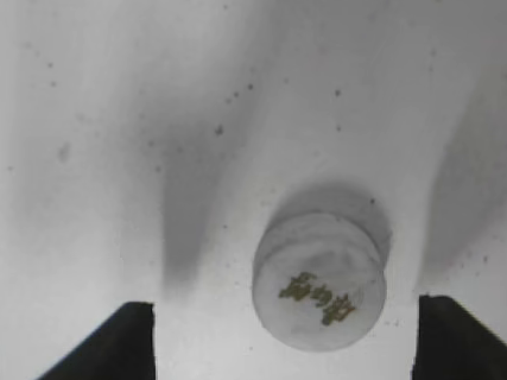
> On the wrist camera, does the arm need to shift up or down to be pointed dead at the white cap at (321, 279)?
(a) up (b) down
a
> If the hand keeps moving straight where it points, how far until the fingertips are level with the white cap at (321, 279)? Give it in centimetres.
0.8 cm
